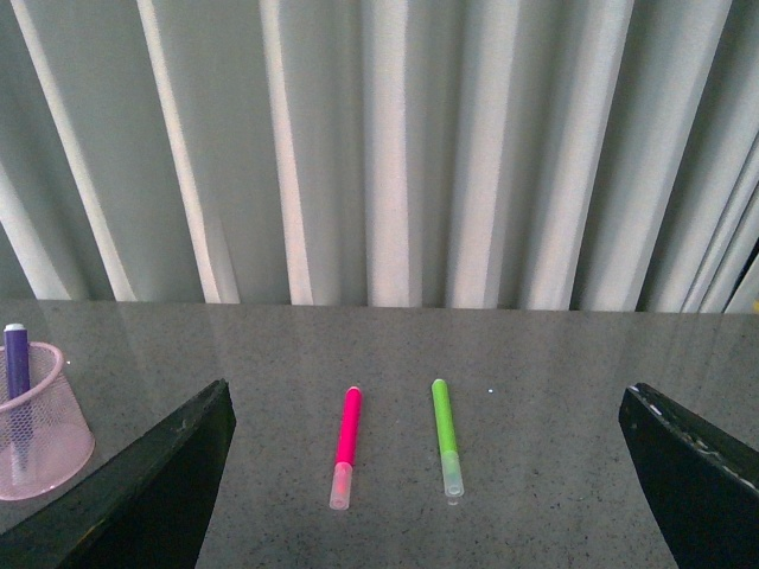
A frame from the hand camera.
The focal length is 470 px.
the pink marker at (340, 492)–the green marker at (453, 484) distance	92 millimeters.
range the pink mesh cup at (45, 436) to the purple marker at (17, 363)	63 millimeters.
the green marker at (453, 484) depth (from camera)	387 millimeters.
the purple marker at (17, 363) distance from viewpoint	373 millimeters.
